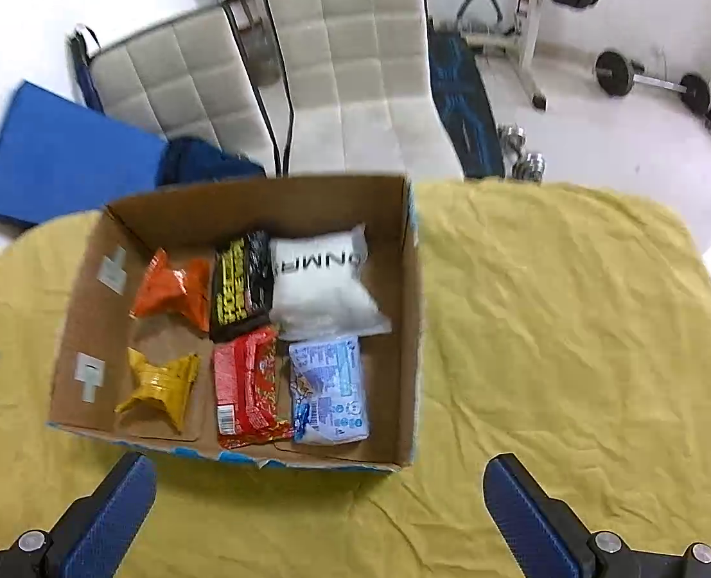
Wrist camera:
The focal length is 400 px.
Prompt: Quick one: depth of the spot at pixel 646,266 (meters)?
Response: 0.427 m

Prompt: the camera and the spot at pixel 186,293 more than 0.9 m apart?
Response: Nope

Prompt: The spot at pixel 354,316 to the spot at pixel 319,137, how far (meters)?
Response: 0.778 m

Prompt: the depth at the spot at pixel 52,173 (meters)?
Response: 0.593 m

Prompt: The spot at pixel 319,137 vs the spot at pixel 354,316: is the first one nearer the camera?
Response: Nope

Prompt: Compute the depth of the spot at pixel 327,425 in camera coordinates. Use meters.
Response: 0.329 m

Prompt: From where this photo was taken, how far away is the spot at pixel 544,574 (meters)?
Response: 0.068 m

